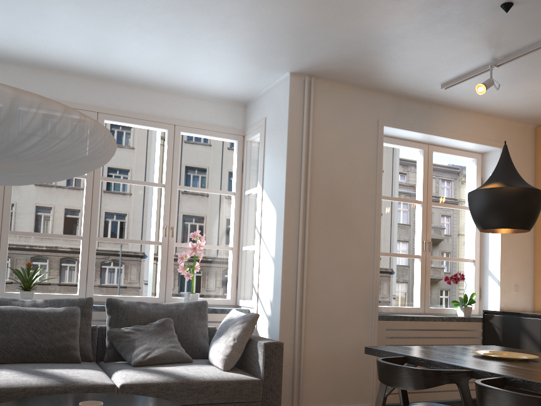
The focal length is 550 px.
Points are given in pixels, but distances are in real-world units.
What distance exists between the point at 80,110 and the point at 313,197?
2.14m

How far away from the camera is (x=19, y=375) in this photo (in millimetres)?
3203

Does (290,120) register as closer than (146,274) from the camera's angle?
Yes

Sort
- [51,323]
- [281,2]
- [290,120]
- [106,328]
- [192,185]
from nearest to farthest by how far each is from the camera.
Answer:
[281,2] → [51,323] → [106,328] → [290,120] → [192,185]

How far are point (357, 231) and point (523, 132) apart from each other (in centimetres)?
229

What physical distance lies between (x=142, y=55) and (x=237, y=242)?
6.21 feet

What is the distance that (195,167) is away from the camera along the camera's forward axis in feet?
184

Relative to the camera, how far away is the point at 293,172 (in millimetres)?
4567

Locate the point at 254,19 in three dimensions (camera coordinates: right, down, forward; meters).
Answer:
(-0.11, -1.21, 3.77)

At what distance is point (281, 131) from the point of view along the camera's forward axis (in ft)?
15.4

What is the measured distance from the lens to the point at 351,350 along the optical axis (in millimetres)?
4610

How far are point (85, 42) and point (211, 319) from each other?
2441mm

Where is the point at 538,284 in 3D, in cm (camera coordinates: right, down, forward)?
(269, 82, 554)

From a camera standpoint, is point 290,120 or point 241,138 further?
point 241,138

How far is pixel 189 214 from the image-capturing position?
2170 inches

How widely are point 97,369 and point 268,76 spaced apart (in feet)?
8.89

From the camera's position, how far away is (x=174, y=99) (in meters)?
5.21

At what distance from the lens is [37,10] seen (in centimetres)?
378

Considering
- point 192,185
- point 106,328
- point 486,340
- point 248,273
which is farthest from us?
point 192,185

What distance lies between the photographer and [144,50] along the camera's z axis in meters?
4.35

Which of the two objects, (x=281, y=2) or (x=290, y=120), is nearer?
(x=281, y=2)

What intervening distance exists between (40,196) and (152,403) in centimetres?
5817

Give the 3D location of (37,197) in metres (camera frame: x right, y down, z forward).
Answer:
(-23.54, -0.49, 55.94)
